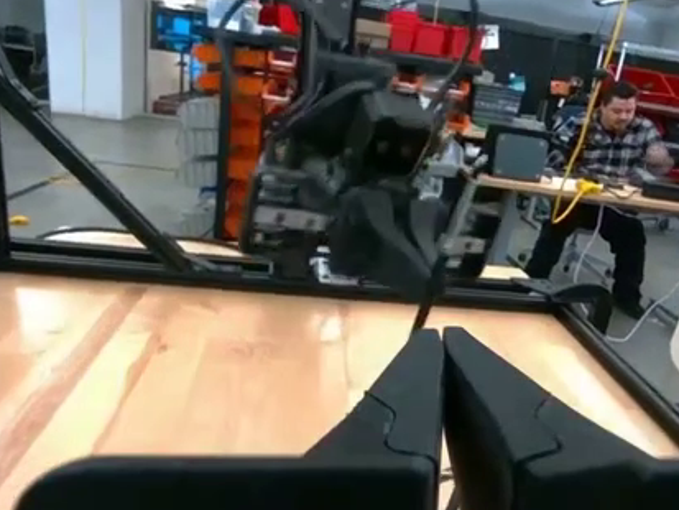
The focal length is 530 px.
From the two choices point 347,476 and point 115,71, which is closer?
point 347,476

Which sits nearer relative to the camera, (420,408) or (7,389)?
(420,408)

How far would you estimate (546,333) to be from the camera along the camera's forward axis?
644 mm

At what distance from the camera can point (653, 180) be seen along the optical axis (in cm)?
233.8

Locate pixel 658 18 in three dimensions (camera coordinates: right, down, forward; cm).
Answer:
(250.3, -185.2, 394.8)

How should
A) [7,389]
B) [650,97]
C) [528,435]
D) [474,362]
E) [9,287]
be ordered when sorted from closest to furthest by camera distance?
[528,435]
[474,362]
[7,389]
[9,287]
[650,97]

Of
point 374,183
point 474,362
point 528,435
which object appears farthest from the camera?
point 374,183

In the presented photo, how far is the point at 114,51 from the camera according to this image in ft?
14.62

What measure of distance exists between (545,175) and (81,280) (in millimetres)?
2126

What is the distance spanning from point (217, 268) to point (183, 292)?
0.171 feet

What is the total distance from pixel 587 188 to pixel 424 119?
2.06m

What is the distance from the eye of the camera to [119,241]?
0.76m

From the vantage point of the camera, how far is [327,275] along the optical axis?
0.69 meters

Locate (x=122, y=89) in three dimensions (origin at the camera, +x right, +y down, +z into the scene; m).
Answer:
(-1.775, -1.361, 4.538)

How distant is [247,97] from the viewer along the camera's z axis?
99.63 inches

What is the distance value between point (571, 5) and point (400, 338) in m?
4.40

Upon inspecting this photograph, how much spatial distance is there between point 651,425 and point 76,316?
580mm

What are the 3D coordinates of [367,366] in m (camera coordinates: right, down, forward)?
(0.029, 0.112, 0.535)

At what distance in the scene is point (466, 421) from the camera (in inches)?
3.12

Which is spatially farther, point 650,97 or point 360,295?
point 650,97

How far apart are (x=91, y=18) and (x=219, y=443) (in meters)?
4.82

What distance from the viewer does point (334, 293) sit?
2.233ft

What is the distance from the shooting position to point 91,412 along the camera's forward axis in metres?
0.43
